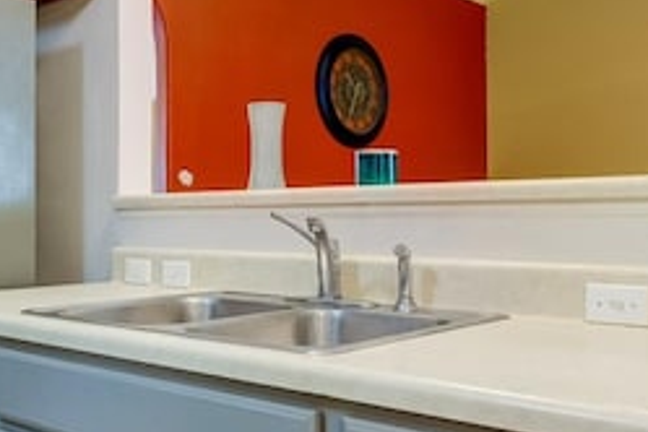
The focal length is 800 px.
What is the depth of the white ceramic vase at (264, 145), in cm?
241.0
